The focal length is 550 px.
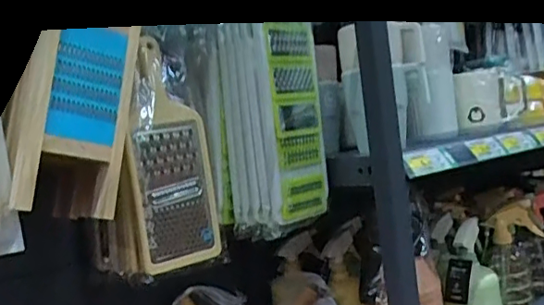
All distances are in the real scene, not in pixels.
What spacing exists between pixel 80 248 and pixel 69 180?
156 mm

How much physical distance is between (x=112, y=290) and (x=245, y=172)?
10.31 inches

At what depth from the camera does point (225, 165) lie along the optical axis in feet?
2.596

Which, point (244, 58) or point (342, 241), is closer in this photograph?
point (244, 58)

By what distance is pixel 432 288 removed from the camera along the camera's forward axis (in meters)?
0.808

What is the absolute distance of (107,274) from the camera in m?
0.796

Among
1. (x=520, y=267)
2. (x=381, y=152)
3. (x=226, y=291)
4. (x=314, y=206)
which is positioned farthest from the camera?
(x=520, y=267)

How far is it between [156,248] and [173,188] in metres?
0.082

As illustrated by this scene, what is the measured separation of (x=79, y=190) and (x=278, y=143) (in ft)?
0.827

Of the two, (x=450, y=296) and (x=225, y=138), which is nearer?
(x=225, y=138)

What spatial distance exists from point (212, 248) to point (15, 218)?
268 millimetres

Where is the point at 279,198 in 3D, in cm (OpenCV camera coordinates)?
(1.0, 5.9, 71.5)

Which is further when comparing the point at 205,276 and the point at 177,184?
the point at 205,276

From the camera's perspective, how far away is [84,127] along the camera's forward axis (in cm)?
58.8

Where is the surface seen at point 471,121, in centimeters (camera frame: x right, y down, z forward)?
(35.5, -5.5, 98.4)

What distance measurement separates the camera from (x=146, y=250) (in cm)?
71.3

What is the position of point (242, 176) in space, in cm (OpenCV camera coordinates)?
(-4.0, 3.3, 76.9)

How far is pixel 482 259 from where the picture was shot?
3.115 feet

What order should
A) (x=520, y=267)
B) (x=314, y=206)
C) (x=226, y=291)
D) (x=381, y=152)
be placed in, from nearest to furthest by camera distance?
(x=381, y=152) < (x=314, y=206) < (x=226, y=291) < (x=520, y=267)

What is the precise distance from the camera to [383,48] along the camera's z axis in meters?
0.685

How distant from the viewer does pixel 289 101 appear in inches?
33.86

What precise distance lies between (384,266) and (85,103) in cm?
44.8

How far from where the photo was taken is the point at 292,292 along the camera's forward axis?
35.92 inches
